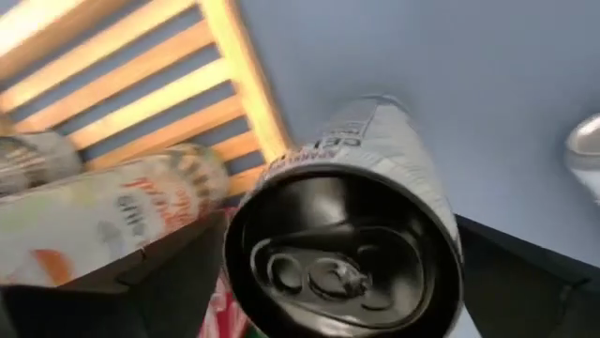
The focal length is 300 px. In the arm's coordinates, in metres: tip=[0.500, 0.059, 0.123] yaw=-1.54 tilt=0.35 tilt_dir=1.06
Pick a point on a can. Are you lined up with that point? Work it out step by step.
Can: at (344, 258)
Going straight down, the gripper lands at: (330, 225)
Offset right in the image ≈ 0.011 m
Offset up in the image ≈ 0.006 m, ignoring height (the point only appears below the landing spot because of the viewpoint)
Image right, in the arm's axes = (cos(yaw), sin(yaw)) = (cos(-1.54), sin(-1.54)) = (0.031, -1.000)
Image up, in the arm's axes = (-sin(yaw), cos(yaw)) = (1.000, 0.031)
Move = offset right × image right + offset up × image up = 0.011 × (0.031, -1.000) + 0.006 × (1.000, 0.031) = (0.006, -0.011) m
New position = tip + move = (0.500, 0.059) + (0.006, -0.011) = (0.506, 0.048) m
Length of the move = √(0.006² + (-0.011)²) = 0.013 m
Lined up (within 0.02 m)? 0.013 < 0.02, so yes
